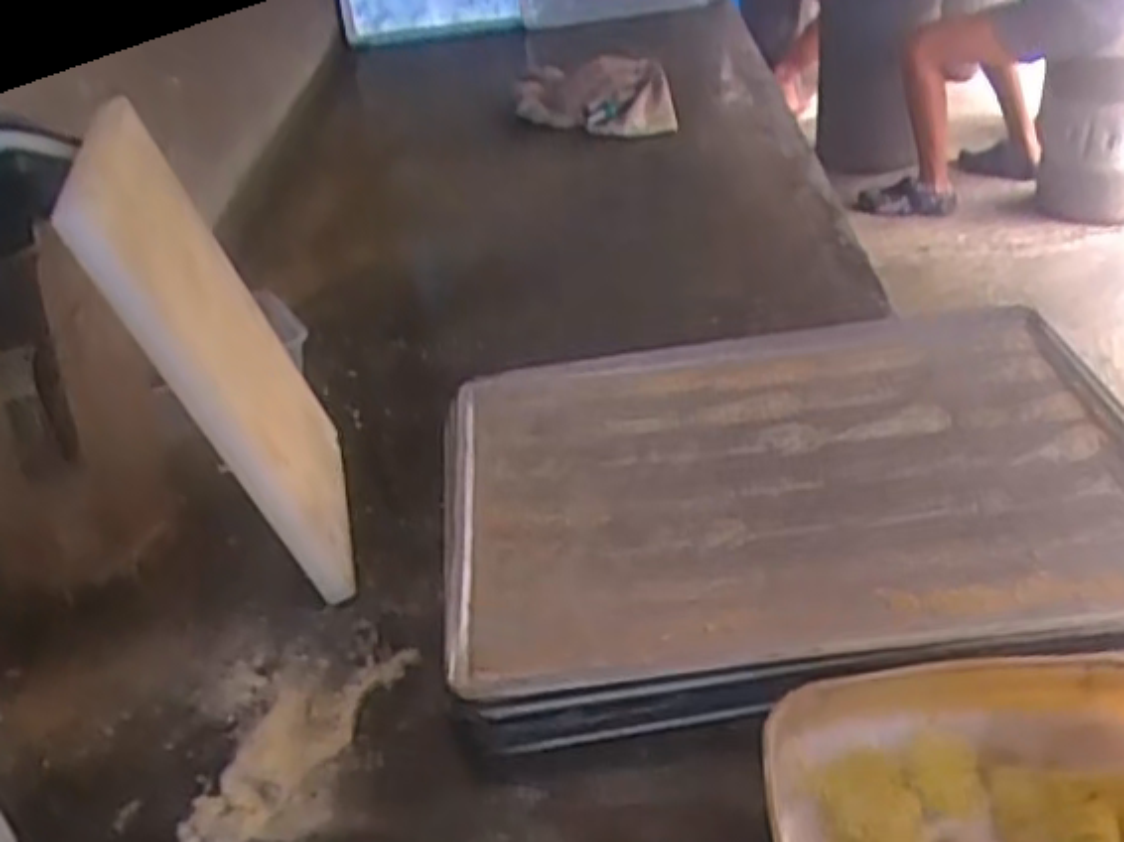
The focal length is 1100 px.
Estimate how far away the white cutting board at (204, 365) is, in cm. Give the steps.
Opposite edges: (79, 148), (356, 591)
True size ~ 34.0 cm
Size in the image = sqrt((356 - 79)**2 + (591 - 148)**2) = 522 px
Distance = focal length * true size / size in the image = 1100 * 34.0 / 522 = 71.6 cm
